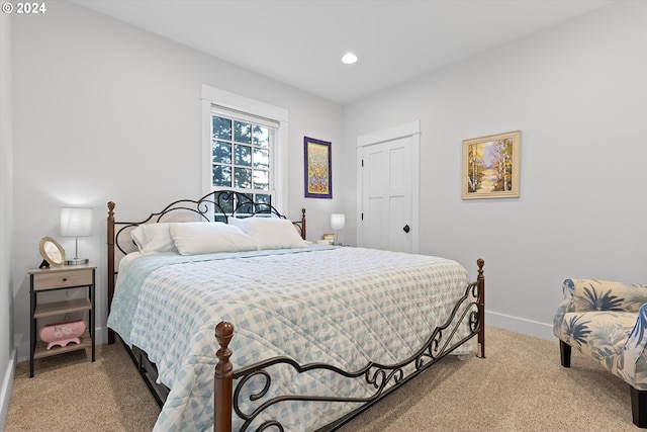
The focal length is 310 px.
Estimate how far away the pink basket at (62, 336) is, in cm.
225.2
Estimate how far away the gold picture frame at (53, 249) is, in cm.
230.9
